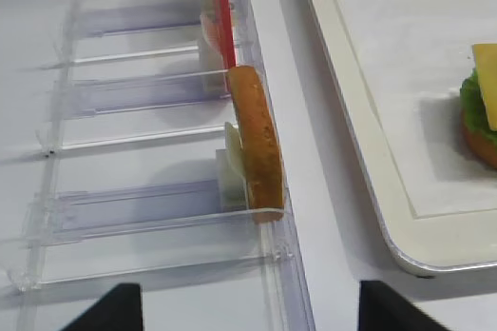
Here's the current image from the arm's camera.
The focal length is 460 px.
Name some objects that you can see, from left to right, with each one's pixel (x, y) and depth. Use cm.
- red plastic slice: [227, 24]; 35.7 cm
- brown bun: [262, 163]; 25.6 cm

